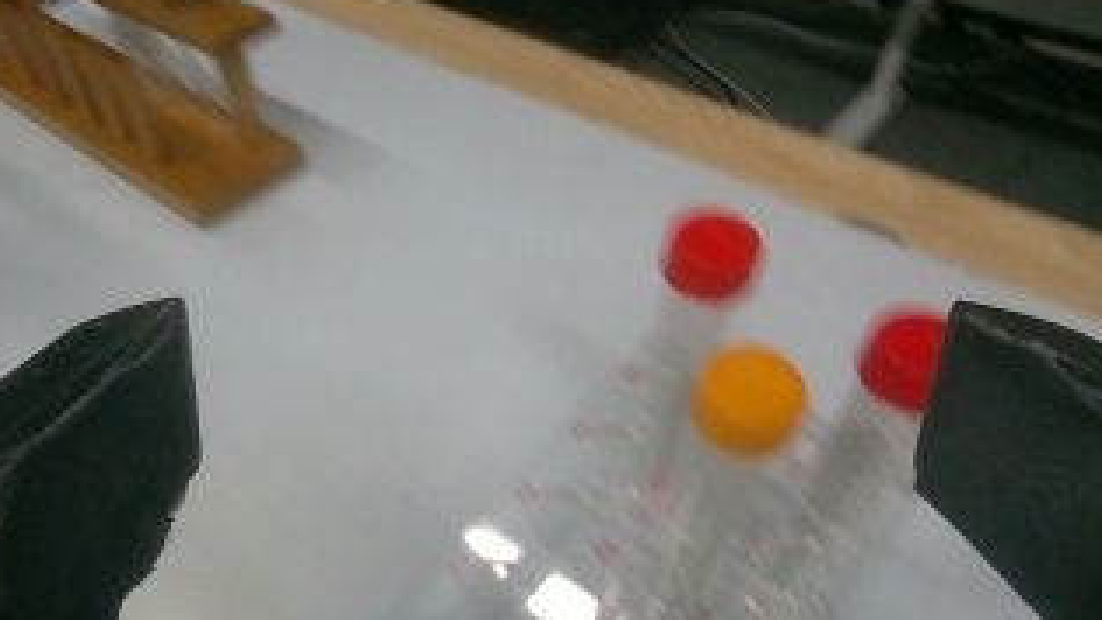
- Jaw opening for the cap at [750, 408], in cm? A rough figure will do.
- It measures about 2cm.
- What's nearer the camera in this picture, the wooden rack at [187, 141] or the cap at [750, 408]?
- The cap is nearer the lens.
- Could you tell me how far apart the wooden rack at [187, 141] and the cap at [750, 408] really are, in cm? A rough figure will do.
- Roughly 34cm in a straight line.
